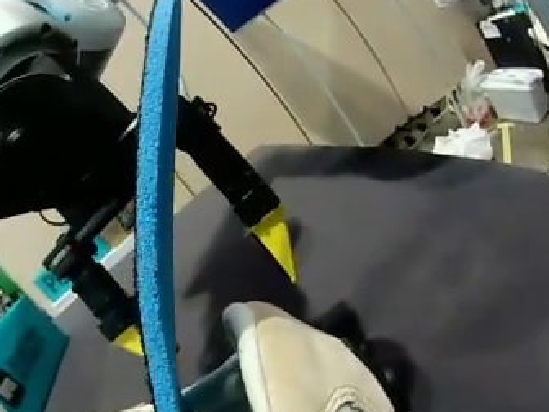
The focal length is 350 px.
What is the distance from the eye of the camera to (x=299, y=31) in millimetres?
2022

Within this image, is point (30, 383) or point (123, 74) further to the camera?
point (123, 74)

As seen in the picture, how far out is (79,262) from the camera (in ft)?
0.582

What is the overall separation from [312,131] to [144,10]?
1.258 meters

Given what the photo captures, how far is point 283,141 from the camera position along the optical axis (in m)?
2.155

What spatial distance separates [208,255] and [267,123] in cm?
168.8

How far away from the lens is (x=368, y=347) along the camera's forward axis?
8.34 inches

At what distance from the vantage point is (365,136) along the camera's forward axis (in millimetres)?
2345

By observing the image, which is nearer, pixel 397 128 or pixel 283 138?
pixel 283 138

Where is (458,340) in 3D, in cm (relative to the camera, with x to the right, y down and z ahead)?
(11.5, 6.9, 17.6)

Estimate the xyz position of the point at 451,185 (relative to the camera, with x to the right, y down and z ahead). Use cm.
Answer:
(17.5, -2.9, 30.8)

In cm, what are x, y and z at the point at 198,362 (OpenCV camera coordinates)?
(-6.8, 14.6, 29.6)

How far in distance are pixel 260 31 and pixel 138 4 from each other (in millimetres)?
736

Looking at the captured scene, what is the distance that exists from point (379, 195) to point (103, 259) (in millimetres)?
1412

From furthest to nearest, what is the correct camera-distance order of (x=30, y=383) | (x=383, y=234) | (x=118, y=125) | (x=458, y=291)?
1. (x=30, y=383)
2. (x=383, y=234)
3. (x=458, y=291)
4. (x=118, y=125)

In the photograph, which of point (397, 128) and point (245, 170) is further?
point (397, 128)

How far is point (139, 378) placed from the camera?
322 millimetres

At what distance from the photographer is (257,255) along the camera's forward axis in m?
0.420

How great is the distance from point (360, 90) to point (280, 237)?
230.6 centimetres

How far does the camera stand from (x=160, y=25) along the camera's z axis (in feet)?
0.277

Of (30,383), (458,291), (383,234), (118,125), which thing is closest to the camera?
(118,125)

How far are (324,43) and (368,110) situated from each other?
20.85 inches

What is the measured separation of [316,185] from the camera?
498 mm
